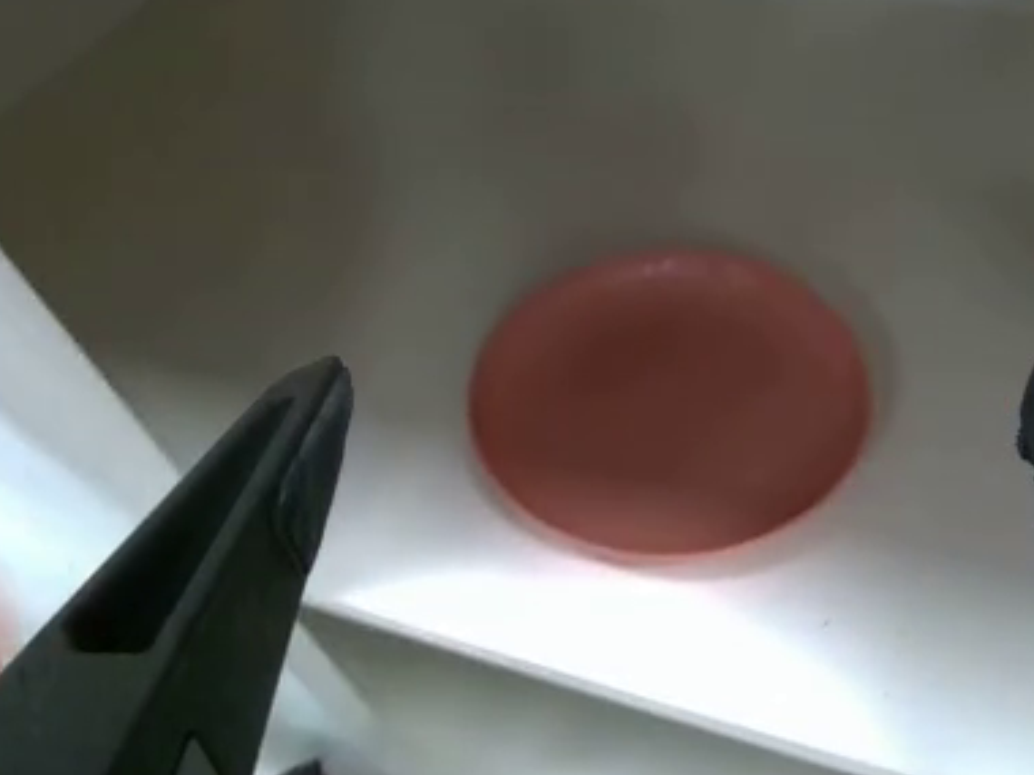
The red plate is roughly 159mm across.
